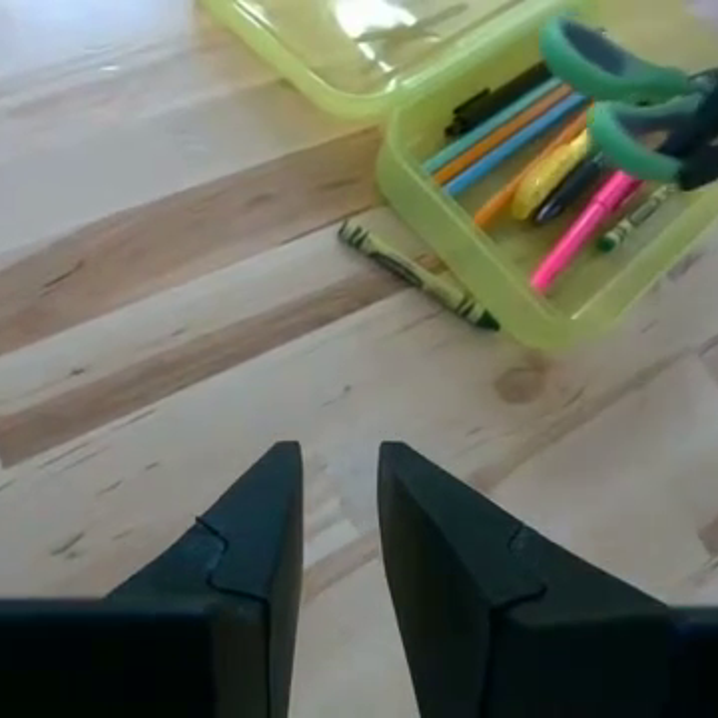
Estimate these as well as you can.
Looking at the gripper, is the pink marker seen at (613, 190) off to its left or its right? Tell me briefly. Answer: right
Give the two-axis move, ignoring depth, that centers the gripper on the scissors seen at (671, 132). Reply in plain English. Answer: 4.9 inches to the right and 2.2 inches up to line up with the scissors seen at (671, 132).
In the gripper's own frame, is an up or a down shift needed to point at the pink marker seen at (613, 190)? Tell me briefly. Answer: It's up in the gripper's frame.
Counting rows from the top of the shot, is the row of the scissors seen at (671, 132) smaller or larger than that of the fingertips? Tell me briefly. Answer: The row number is smaller for the scissors seen at (671, 132).
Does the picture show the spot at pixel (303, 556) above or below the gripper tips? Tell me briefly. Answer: The spot at pixel (303, 556) appears below the gripper tips in the picture.
